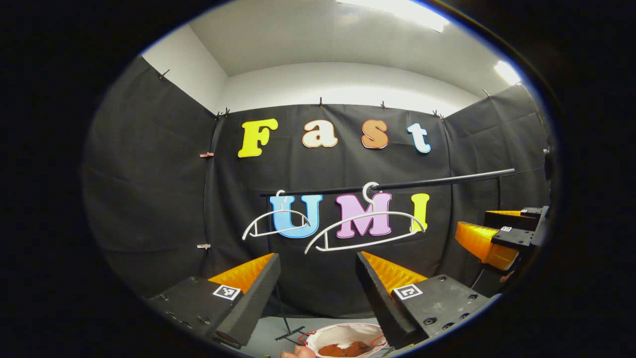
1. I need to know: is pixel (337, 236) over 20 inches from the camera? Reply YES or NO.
YES
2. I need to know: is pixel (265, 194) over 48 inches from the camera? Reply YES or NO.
NO
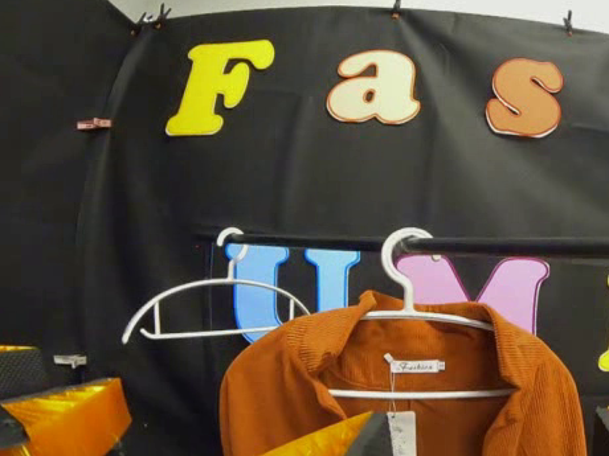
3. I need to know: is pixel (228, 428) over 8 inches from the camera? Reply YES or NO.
YES
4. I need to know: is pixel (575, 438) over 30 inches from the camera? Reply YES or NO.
NO
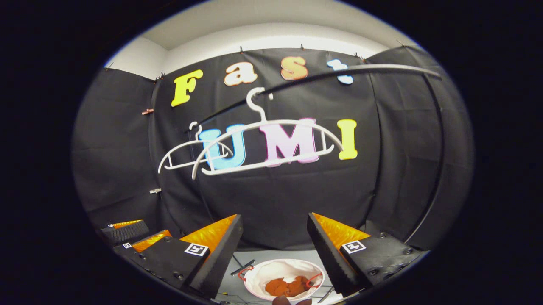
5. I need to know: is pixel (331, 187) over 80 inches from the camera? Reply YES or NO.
NO
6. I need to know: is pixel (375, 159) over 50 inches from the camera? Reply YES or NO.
NO
